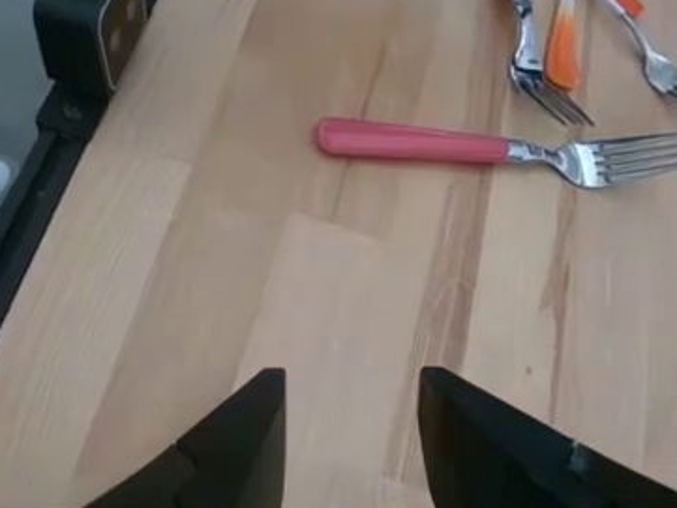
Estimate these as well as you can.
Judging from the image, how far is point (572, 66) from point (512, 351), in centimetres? approximately 17.2 centimetres
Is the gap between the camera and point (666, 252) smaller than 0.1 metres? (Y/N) N
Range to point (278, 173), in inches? approximately 11.0 inches
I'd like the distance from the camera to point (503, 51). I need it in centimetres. approximately 34.6 centimetres
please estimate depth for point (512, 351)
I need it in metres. approximately 0.279 metres
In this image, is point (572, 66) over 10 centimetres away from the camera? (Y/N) Y
